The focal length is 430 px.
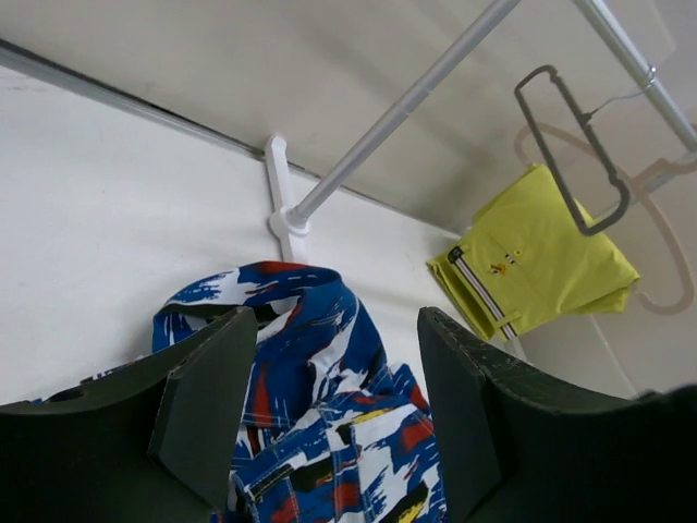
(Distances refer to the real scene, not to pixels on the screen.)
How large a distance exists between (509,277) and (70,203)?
70.1cm

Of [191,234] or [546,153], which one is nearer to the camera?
[191,234]

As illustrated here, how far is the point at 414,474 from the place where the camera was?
18.72 inches

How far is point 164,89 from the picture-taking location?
2.053 feet

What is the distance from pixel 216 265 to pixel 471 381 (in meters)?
0.489

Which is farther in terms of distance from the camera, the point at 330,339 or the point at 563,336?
the point at 563,336

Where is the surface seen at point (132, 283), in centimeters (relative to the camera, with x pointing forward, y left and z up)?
(45.1, 23.3, -1.7)

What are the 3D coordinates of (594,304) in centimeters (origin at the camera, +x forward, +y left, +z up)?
(76.2, -43.7, -6.6)

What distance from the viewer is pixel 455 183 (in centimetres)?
95.3

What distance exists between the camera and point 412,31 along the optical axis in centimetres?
63.9

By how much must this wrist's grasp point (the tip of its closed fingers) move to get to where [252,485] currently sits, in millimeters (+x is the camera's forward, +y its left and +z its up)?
(190, 74, -158)

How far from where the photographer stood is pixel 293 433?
0.387m

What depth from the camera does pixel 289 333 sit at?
1.426 ft

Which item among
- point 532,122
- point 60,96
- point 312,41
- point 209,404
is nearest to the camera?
point 209,404

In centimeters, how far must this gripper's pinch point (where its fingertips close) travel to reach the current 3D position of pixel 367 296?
53.6

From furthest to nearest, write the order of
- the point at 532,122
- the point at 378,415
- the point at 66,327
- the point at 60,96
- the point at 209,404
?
the point at 532,122 → the point at 60,96 → the point at 378,415 → the point at 66,327 → the point at 209,404

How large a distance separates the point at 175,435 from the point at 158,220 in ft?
1.602

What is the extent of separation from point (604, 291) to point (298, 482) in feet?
2.034

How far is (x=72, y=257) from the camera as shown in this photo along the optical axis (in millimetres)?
426

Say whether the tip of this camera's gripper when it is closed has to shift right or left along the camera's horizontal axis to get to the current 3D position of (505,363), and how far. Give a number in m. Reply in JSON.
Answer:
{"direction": "right", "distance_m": 0.039}

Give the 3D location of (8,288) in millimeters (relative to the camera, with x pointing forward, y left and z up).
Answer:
(376, 306, -18)

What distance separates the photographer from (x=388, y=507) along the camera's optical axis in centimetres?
43.2

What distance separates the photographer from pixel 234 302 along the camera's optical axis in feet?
1.528

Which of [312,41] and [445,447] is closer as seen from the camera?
[445,447]

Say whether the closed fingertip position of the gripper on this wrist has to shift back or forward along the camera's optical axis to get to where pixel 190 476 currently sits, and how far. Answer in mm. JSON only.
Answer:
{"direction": "back", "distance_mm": 61}

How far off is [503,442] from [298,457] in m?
0.339

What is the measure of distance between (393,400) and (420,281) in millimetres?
357
